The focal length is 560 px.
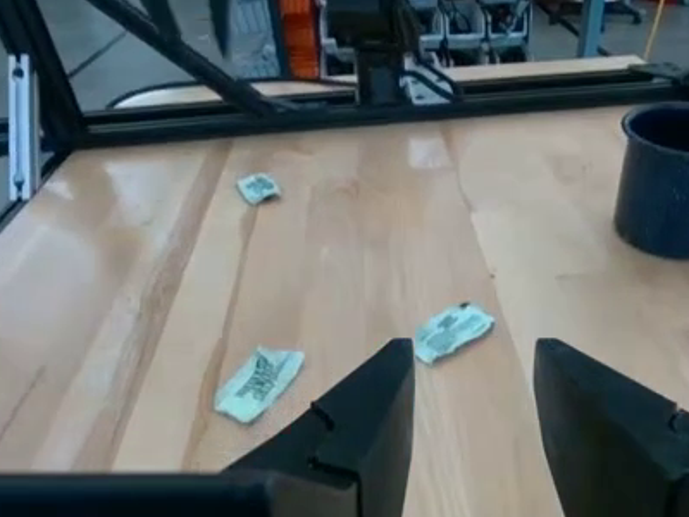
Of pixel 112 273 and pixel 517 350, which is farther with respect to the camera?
pixel 112 273

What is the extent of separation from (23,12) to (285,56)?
7.233 feet

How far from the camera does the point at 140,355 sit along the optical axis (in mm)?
382

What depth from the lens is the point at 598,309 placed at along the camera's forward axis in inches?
14.16

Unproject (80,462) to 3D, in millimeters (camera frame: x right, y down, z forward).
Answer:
(-142, 111, 319)

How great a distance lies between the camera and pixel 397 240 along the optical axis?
1.496 feet

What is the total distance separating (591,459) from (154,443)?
294mm

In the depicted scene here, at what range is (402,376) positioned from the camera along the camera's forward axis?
8.5 cm

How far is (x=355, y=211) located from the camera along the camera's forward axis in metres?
0.501

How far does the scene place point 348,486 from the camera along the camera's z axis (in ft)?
0.180

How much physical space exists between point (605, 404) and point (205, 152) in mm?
614

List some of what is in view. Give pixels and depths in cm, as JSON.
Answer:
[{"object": "desk", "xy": [379, 226], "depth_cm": 47.6}, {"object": "packets", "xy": [259, 379], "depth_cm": 34.7}]

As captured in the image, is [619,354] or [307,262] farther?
[307,262]

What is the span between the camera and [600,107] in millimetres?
635

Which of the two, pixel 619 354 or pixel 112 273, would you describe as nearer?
pixel 619 354

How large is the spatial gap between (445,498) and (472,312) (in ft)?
0.446

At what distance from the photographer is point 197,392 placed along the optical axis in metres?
0.349

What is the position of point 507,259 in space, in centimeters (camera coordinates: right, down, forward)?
(12.7, 0.1, 41.8)
